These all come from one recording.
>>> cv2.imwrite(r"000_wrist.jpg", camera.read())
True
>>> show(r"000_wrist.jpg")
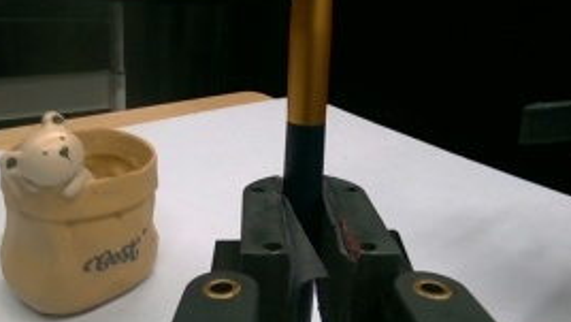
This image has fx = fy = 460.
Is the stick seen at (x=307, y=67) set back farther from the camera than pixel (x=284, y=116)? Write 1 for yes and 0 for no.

0

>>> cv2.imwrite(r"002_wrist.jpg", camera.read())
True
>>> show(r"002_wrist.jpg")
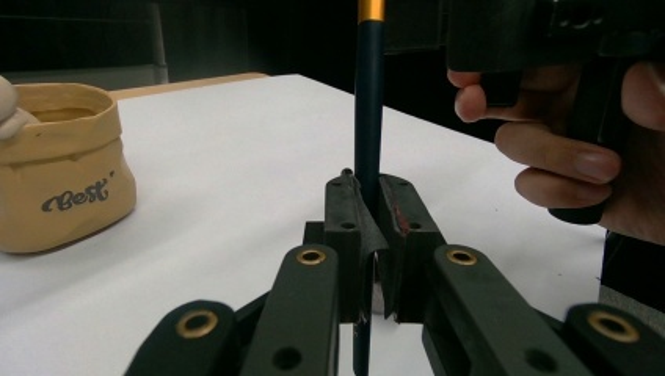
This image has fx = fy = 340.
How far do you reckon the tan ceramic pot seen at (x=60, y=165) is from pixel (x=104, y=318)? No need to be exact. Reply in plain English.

In the real scene, the tan ceramic pot seen at (x=60, y=165) and pixel (x=104, y=318) are separated by 85 mm, point to point.

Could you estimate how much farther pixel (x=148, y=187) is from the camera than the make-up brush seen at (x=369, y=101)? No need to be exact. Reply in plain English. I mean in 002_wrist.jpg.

Taking the make-up brush seen at (x=369, y=101) as the reference, pixel (x=148, y=187) is farther away by 181 mm.

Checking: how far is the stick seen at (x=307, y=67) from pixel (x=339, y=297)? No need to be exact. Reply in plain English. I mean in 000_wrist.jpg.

Taking depth into account, the stick seen at (x=307, y=67) and pixel (x=339, y=297) are 43 mm apart.

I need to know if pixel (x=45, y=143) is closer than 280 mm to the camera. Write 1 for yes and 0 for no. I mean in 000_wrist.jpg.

1

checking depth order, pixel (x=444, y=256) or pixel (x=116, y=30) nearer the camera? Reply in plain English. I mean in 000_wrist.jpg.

Comparing pixel (x=444, y=256) with pixel (x=116, y=30), the nearer to the camera is pixel (x=444, y=256).

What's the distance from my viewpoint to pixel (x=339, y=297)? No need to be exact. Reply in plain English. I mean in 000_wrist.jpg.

Pixel (x=339, y=297) appears at a camera distance of 81 mm.

